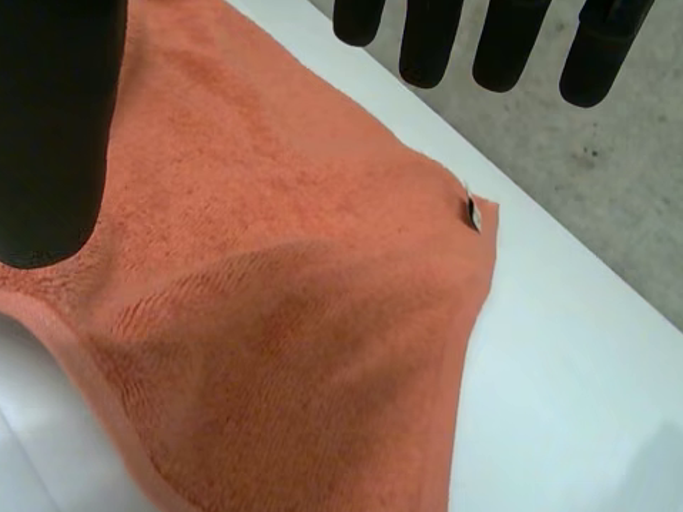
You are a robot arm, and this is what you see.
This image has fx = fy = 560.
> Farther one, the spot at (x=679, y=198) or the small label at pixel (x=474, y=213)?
the spot at (x=679, y=198)
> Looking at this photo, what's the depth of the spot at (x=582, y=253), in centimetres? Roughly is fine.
approximately 56 cm
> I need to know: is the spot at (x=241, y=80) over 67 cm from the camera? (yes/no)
no
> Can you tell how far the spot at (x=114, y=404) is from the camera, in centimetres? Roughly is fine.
approximately 18 cm
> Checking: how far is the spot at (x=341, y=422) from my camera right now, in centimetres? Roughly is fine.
approximately 23 cm
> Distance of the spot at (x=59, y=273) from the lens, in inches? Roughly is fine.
approximately 8 in
